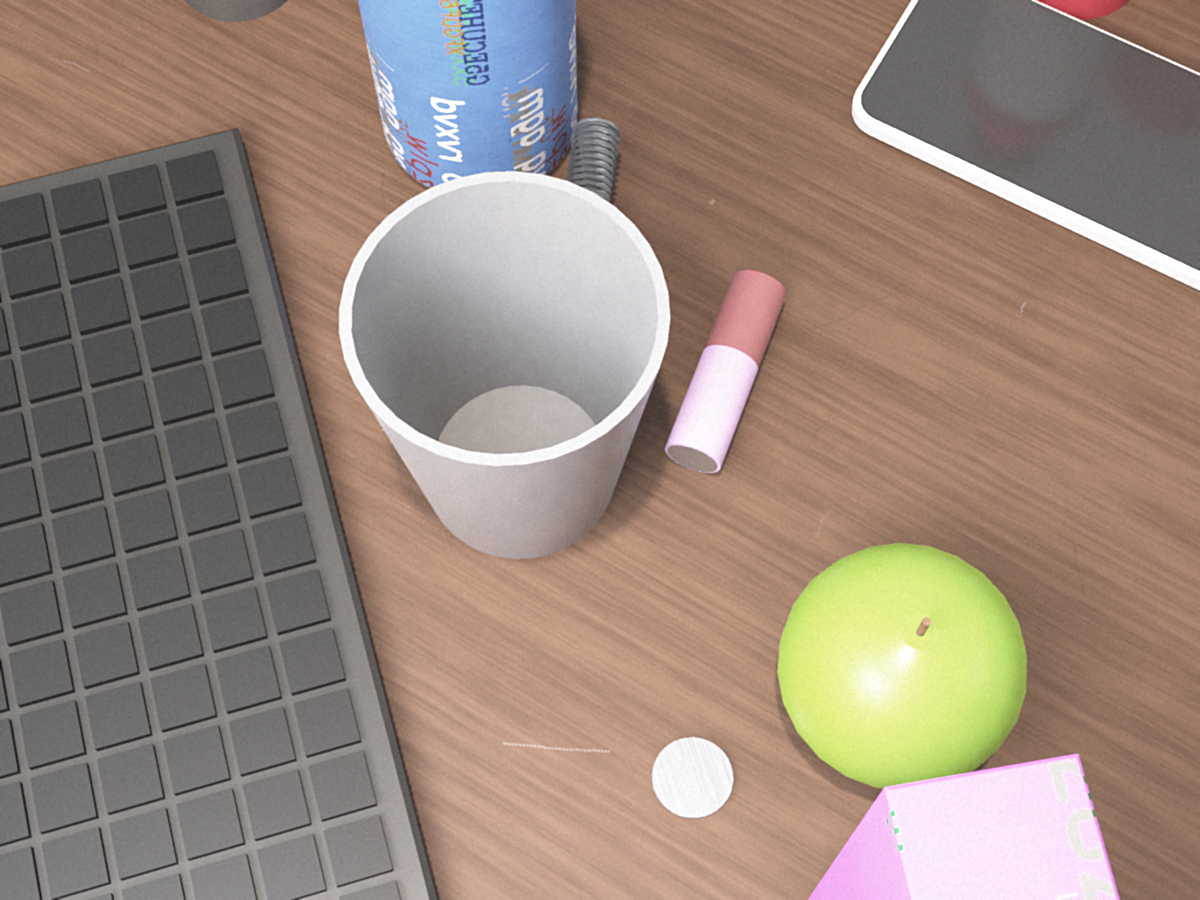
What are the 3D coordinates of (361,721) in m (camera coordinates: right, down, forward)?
(-0.069, 0.078, 0.511)

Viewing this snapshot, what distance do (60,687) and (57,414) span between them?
87 millimetres

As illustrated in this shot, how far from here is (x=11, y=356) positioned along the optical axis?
557 mm

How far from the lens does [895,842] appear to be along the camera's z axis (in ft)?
1.141

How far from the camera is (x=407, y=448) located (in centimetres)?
46.0

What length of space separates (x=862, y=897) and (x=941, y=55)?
32.4 centimetres

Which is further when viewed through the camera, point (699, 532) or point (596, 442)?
point (699, 532)

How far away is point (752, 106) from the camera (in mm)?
611

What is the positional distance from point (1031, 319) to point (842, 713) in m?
0.172

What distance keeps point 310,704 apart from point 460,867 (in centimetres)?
6.4

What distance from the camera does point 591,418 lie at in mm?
559

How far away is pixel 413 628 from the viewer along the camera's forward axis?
0.537m

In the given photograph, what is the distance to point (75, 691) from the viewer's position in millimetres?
514

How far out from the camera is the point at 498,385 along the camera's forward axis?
0.562m

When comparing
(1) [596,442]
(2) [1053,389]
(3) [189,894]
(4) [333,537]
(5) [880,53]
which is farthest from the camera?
(5) [880,53]

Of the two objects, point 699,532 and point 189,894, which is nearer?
point 189,894

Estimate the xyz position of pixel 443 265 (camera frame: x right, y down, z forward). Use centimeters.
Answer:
(-4.4, -5.2, 49.9)
